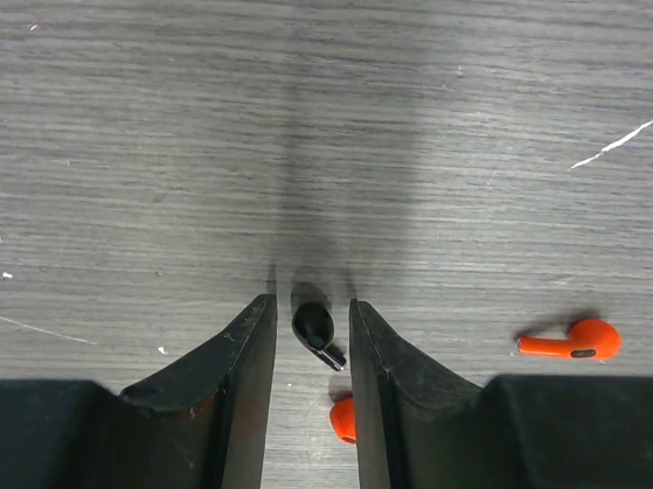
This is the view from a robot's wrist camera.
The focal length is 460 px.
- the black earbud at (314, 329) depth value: 14.9 cm.
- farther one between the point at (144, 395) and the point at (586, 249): The point at (586, 249).
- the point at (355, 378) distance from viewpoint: 12.2 cm.
